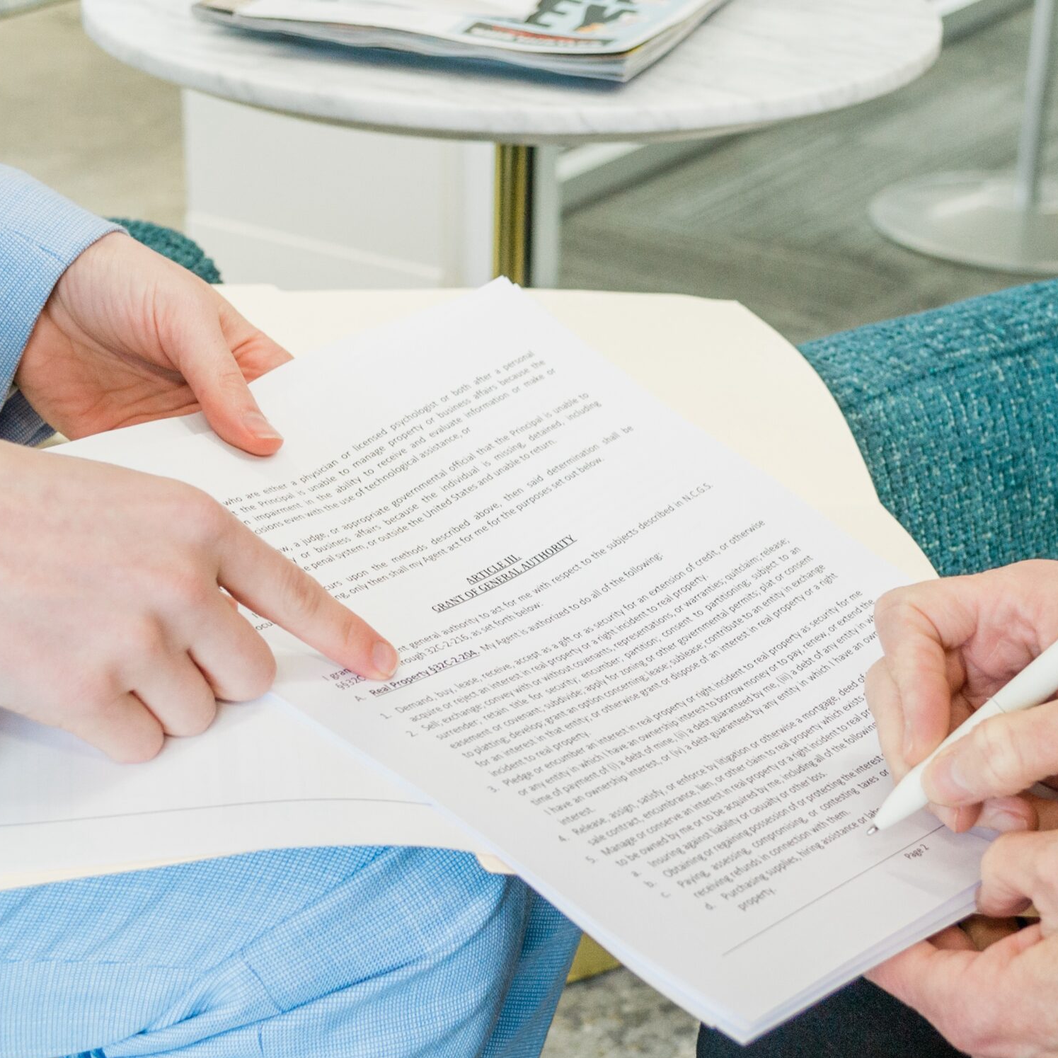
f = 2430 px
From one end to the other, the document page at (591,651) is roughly twenty-five centimetres.
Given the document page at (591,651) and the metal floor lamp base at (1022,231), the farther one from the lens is the metal floor lamp base.
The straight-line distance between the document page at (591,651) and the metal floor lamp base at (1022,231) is two hundred centimetres.
